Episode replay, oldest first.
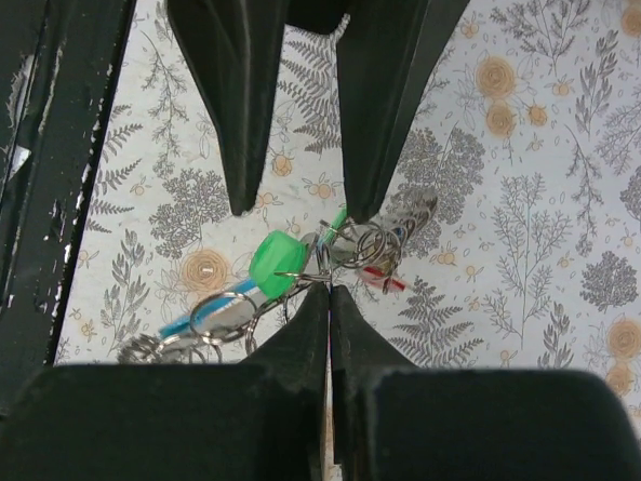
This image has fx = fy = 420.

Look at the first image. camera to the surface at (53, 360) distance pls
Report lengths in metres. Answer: 0.365 meters.
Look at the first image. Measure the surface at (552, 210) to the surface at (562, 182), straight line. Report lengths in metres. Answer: 0.030 meters.
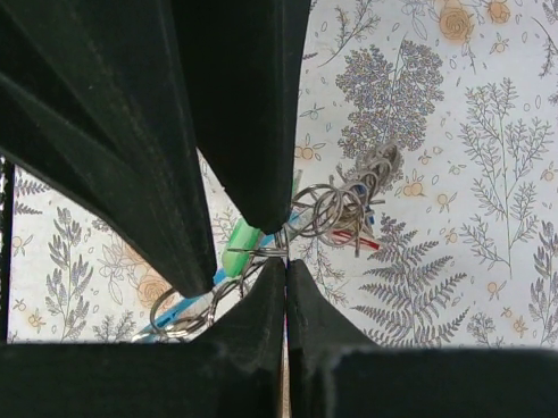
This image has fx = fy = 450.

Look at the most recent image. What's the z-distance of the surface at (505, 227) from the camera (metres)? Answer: 0.374 meters.
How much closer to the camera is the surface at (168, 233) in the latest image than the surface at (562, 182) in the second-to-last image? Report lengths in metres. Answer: 0.315 meters.
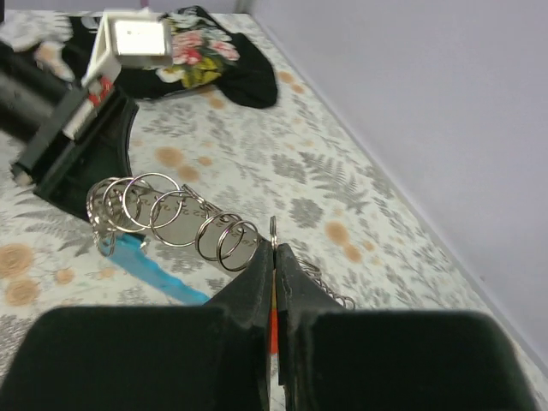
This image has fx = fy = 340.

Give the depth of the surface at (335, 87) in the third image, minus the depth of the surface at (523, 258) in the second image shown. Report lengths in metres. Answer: 0.345 meters.
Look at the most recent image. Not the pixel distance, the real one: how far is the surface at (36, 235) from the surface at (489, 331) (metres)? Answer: 0.464 meters.
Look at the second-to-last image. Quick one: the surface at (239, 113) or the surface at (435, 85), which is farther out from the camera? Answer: The surface at (435, 85).
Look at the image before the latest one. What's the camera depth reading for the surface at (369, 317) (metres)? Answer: 0.371 meters.
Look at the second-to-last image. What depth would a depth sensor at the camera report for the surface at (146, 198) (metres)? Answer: 0.086 meters.
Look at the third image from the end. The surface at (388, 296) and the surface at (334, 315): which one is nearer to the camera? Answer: The surface at (334, 315).
